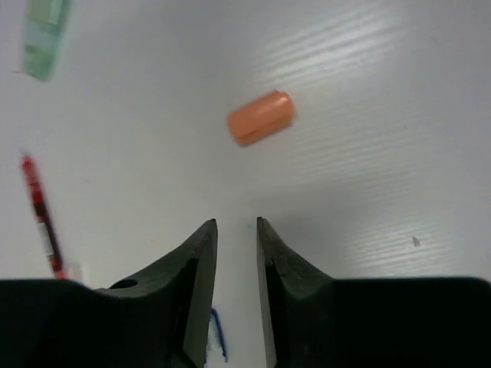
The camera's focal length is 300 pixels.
### The distance from the gripper fingertips to the marker at (28, 166) is what? Tell me briefly.
Measured at the fingertips, my distance to the marker at (28, 166) is 0.227 m.

